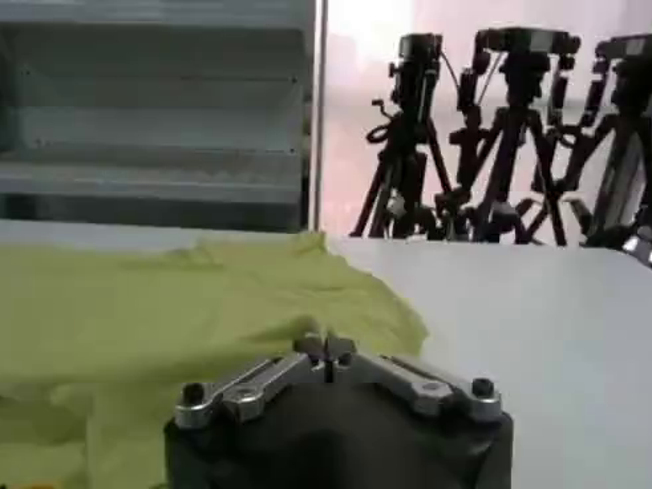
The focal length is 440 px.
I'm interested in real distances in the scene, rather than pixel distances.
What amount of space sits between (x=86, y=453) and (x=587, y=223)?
4.292ft

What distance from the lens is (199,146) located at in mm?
1314

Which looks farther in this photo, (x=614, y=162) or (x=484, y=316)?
(x=614, y=162)

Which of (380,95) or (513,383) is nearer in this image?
(513,383)

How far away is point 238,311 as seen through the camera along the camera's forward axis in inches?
14.93

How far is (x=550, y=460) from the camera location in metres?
0.25

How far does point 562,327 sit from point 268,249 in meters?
0.30

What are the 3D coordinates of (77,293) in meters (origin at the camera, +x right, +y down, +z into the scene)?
(-0.229, 0.045, 0.395)

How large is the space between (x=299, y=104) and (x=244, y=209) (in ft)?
1.13

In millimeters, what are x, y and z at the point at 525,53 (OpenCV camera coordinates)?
(456, -437, 1024)

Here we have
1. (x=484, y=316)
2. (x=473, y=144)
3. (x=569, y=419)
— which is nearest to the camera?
(x=569, y=419)

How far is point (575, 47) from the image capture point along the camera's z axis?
3.573 ft

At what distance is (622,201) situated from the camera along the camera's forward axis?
1.12 meters

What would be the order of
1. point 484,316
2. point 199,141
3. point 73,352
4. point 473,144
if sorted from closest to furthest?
point 73,352
point 484,316
point 473,144
point 199,141

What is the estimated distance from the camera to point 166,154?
1.24m

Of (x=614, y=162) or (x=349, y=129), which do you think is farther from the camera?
(x=349, y=129)

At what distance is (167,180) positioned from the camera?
1029 millimetres

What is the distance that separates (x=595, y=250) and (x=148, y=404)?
53.5cm

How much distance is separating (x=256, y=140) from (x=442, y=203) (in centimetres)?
57.3

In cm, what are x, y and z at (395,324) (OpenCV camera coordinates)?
(5.7, 6.7, 36.6)

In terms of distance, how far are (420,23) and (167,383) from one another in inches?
54.00

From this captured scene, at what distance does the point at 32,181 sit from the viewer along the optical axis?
3.272 ft

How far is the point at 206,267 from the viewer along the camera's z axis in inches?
17.81
